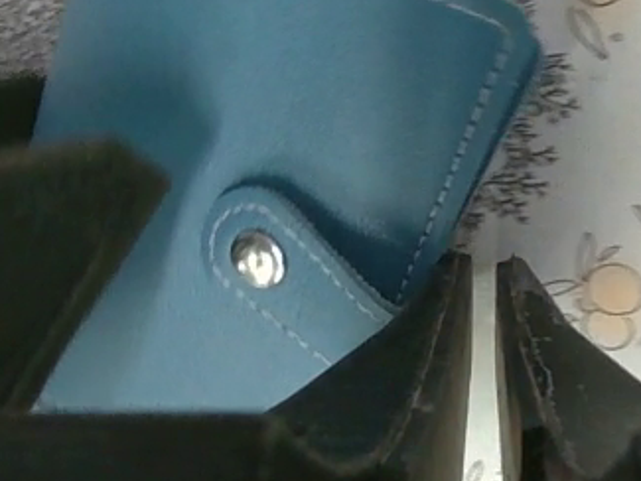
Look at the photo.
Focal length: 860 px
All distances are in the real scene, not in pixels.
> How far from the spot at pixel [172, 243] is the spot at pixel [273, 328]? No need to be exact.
approximately 2 cm
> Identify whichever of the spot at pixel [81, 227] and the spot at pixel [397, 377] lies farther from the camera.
the spot at pixel [81, 227]
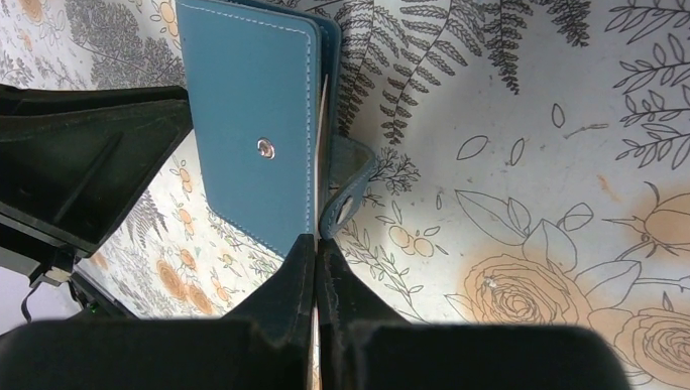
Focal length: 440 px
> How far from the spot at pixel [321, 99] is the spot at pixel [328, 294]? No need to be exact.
approximately 7 cm
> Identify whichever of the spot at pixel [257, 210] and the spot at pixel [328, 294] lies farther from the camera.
the spot at pixel [257, 210]
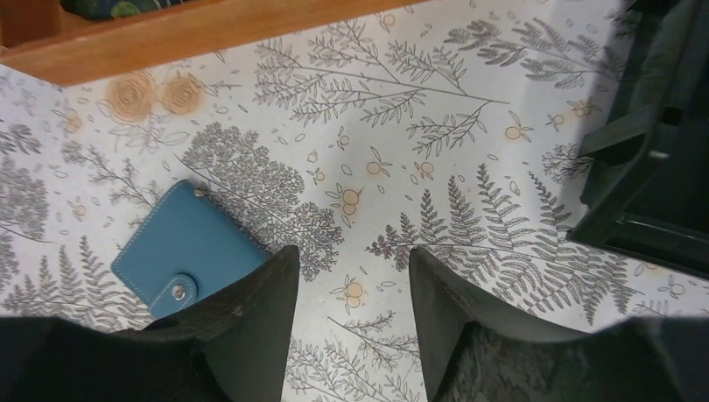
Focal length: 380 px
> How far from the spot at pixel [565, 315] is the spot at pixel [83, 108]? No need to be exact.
approximately 36 cm
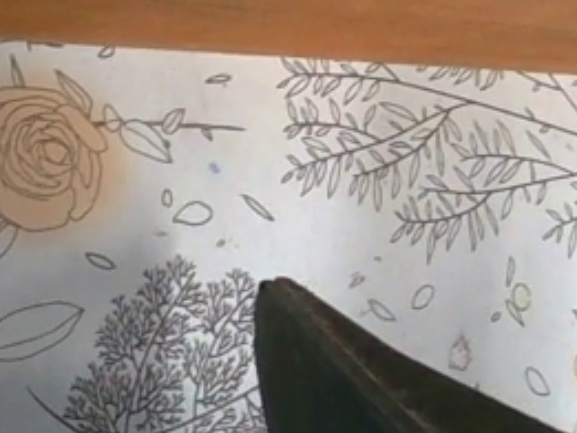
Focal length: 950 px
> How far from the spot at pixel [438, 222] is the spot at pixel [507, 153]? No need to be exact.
approximately 3 cm
